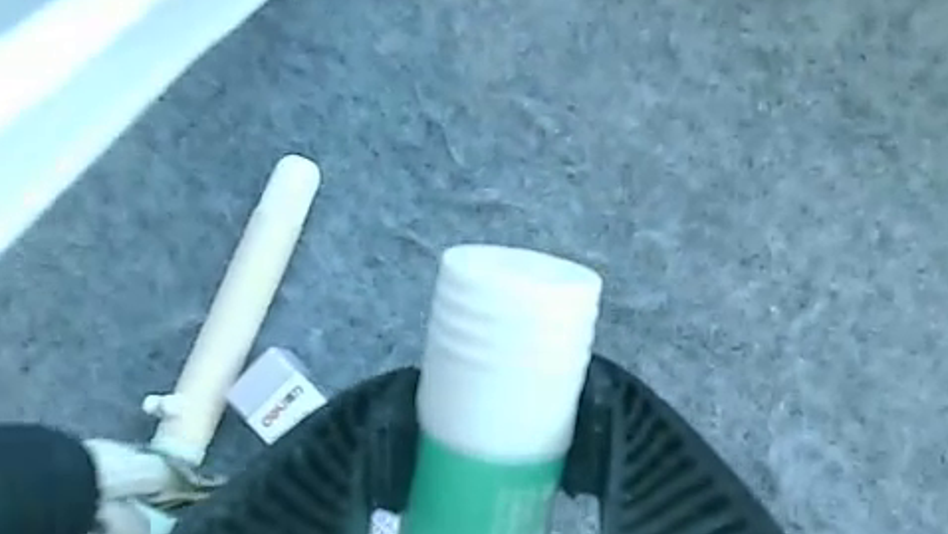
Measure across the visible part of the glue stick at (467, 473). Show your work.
True span ≈ 1.8 cm
Edges: (416, 465), (557, 489)
Apparent span = √((557 − 416)² + (489 − 465)²) = 143 px
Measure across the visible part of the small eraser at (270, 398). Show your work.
True span ≈ 1.7 cm
Edges: (244, 420), (305, 369)
Apparent span = √((305 − 244)² + (420 − 369)²) = 80 px
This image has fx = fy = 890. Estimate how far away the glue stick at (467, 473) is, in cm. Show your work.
Depth = focal length × true span / apparent span = 890 × 1.8 / 143 = 11.2 cm
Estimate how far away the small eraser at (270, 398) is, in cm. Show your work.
Depth = focal length × true span / apparent span = 890 × 1.7 / 80 = 18.9 cm
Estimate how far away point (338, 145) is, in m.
0.226
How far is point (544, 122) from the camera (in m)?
0.227
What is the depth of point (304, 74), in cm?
23.0
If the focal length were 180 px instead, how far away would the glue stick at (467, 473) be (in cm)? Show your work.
Depth = focal length × true span / apparent span = 180 × 1.8 / 143 = 2.3 cm
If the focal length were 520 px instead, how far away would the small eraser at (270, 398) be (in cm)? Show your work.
Depth = focal length × true span / apparent span = 520 × 1.7 / 80 = 11.1 cm
